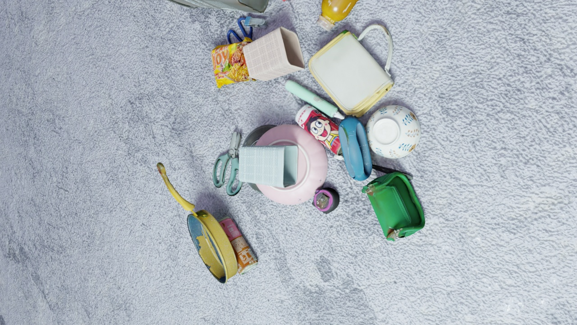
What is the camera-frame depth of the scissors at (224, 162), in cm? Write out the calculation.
Edge pixels: (232, 133), (235, 194)
True span across the view: about 16.2 cm
Span in pixels = sqrt((235 - 232)^2 + (194 - 133)^2) = 61 px
Focal length: about 410 px
Depth = focal length * true span / span in pixels = 410 * 16.2 / 61 = 108.9 cm
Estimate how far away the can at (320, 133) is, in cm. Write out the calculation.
Edge pixels: (296, 114), (342, 154)
True span across the view: about 13.6 cm
Span in pixels = sqrt((342 - 296)^2 + (154 - 114)^2) = 61 px
Depth = focal length * true span / span in pixels = 410 * 13.6 / 61 = 91.4 cm
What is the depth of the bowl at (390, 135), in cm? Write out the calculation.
Edge pixels: (366, 131), (420, 131)
True span across the view: about 11.2 cm
Span in pixels = 420 - 366 = 54 px
Depth = focal length * true span / span in pixels = 410 * 11.2 / 54 = 85.0 cm
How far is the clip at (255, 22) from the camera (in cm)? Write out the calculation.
Edge pixels: (244, 20), (265, 23)
True span across the view: about 5.2 cm
Span in pixels = sqrt((265 - 244)^2 + (23 - 20)^2) = 21 px
Depth = focal length * true span / span in pixels = 410 * 5.2 / 21 = 101.5 cm
